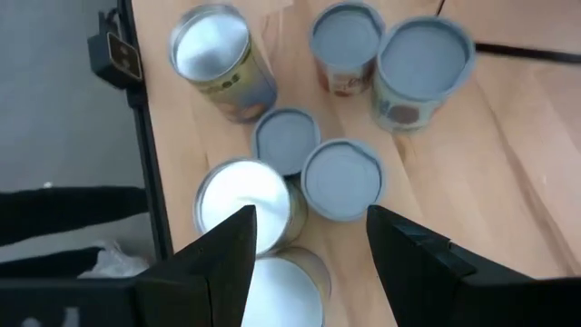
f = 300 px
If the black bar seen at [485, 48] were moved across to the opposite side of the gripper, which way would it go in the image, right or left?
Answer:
left
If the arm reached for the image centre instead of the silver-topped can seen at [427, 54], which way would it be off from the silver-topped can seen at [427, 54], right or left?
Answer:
left
